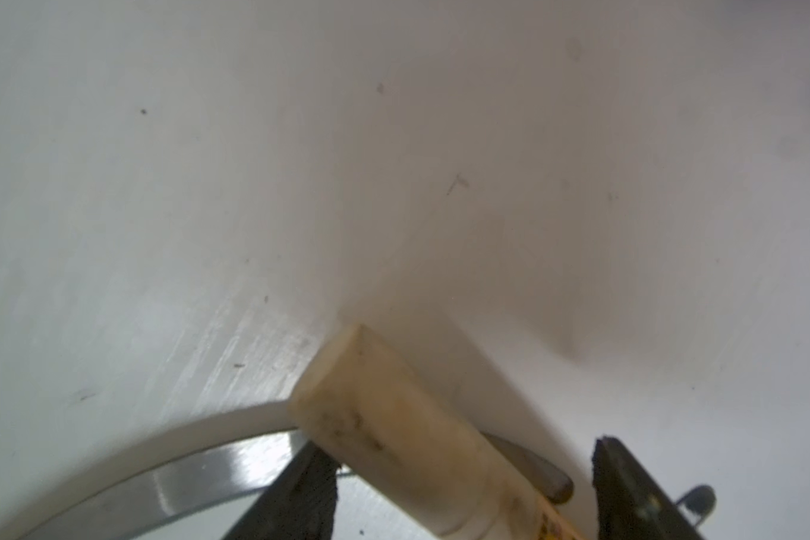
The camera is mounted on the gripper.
The separation between the fingertips and the sickle handle @ (384,409) measures 1.1 inches.
